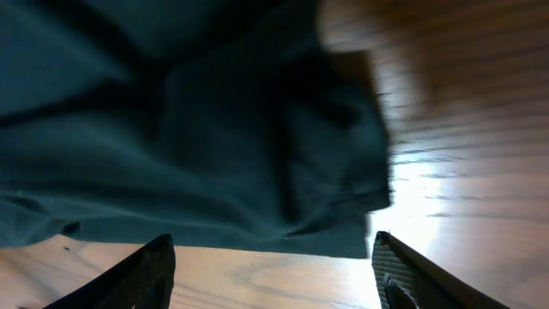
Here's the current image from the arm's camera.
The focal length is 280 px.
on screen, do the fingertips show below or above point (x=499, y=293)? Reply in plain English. In the image, the fingertips are above point (x=499, y=293).
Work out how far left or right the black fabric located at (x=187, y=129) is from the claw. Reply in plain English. Best guess: 3.8 cm to the left.
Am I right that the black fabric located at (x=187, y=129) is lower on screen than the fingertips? No.
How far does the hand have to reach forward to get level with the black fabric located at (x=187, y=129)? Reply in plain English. 4.7 cm from the fingertips.
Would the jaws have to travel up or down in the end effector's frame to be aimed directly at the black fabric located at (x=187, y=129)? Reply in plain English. You'd move up.
